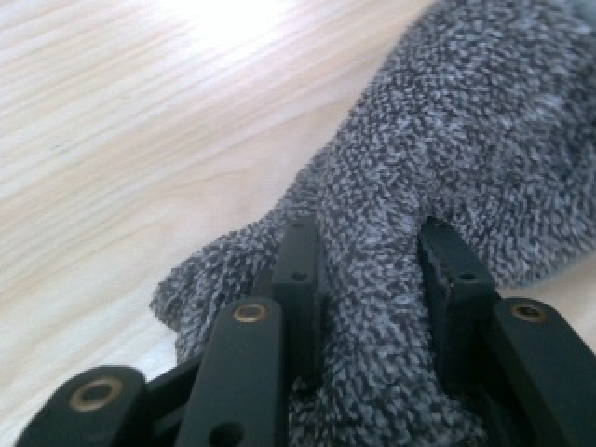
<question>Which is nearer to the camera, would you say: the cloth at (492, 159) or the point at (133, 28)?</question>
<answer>The cloth at (492, 159)</answer>
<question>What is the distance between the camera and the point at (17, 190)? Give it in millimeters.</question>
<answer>About 143 millimeters</answer>
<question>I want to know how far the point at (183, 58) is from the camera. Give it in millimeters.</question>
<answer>About 161 millimeters</answer>
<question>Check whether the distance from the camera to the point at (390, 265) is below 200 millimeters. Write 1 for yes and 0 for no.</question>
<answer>1</answer>
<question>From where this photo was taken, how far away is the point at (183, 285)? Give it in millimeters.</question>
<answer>About 97 millimeters</answer>
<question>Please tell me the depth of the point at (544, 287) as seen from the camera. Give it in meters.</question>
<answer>About 0.11 meters</answer>
